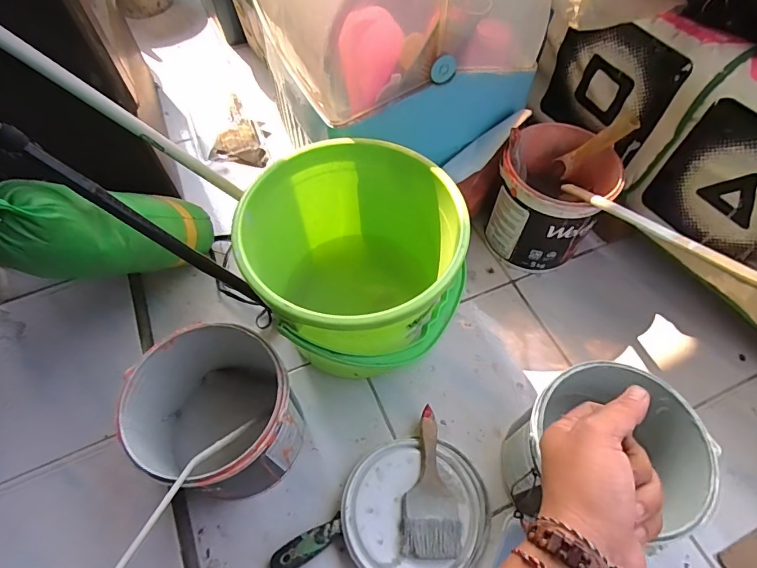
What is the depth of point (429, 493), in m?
0.557
